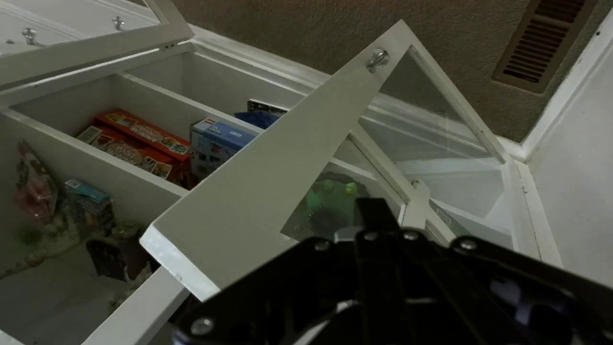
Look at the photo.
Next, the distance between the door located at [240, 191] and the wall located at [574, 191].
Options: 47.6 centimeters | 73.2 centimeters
73.2 centimeters
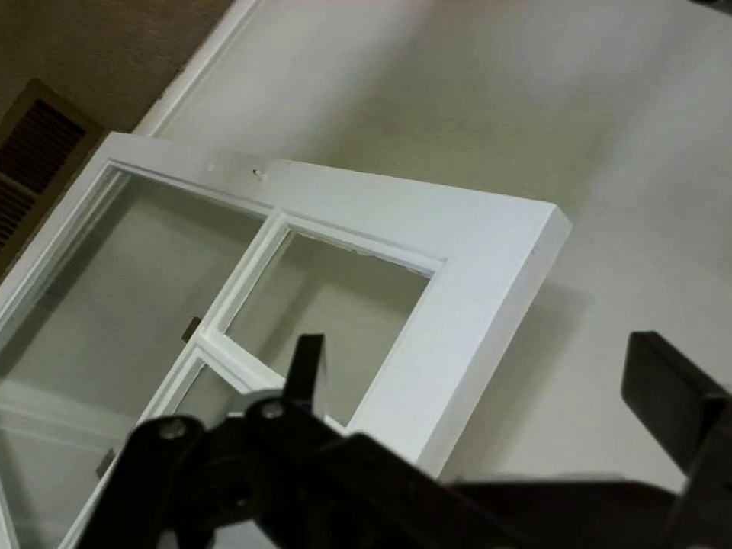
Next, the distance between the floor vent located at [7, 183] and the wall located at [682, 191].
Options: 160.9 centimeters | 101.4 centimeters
101.4 centimeters
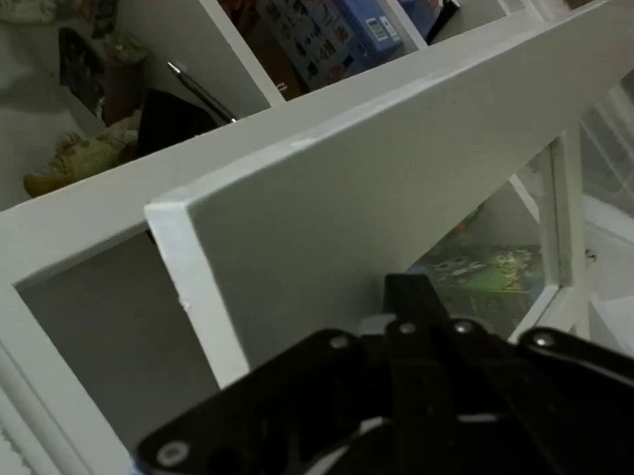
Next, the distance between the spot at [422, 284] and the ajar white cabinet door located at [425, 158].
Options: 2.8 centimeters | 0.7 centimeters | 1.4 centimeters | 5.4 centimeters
5.4 centimeters
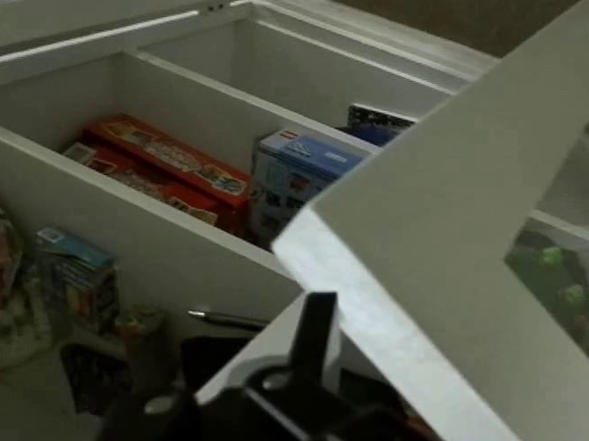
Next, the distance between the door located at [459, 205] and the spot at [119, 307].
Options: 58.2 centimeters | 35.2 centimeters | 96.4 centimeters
58.2 centimeters
